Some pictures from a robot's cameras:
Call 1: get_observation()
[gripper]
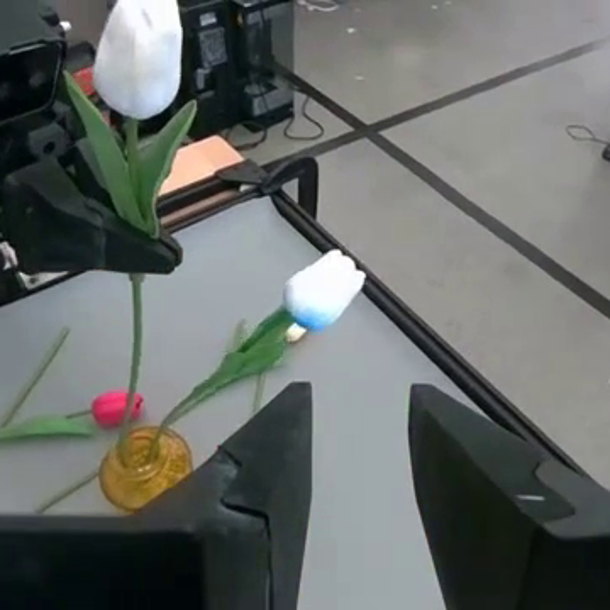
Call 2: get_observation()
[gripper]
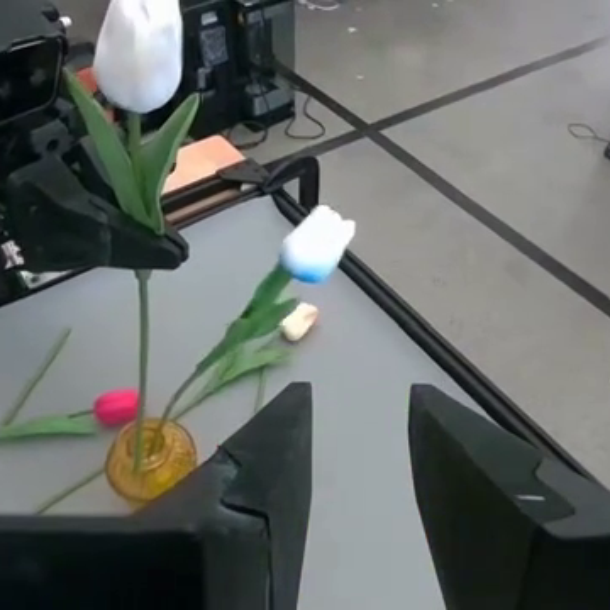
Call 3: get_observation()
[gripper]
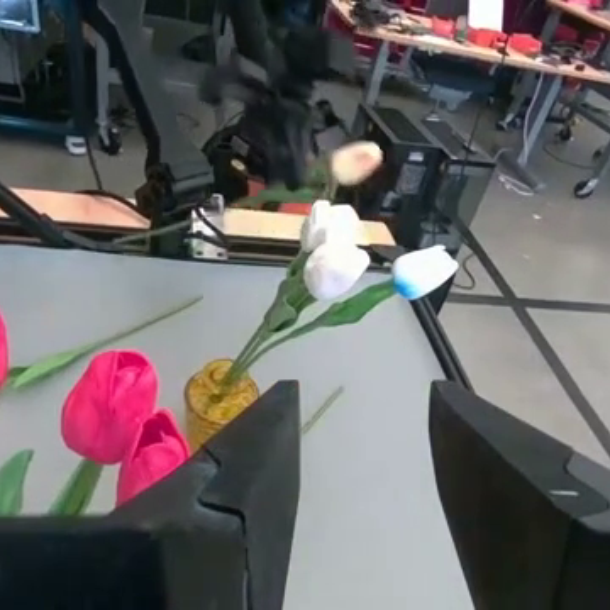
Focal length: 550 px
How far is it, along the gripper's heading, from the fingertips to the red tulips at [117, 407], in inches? roughly 3.4 in
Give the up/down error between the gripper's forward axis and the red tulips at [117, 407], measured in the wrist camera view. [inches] down: 2.1 in
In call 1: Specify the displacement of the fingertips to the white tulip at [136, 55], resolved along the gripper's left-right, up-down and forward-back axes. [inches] left: 2.9 in, up: 2.8 in, forward: 4.7 in
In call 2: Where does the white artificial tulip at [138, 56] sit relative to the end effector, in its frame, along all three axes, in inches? left: 2.9 in, up: 2.8 in, forward: 4.6 in
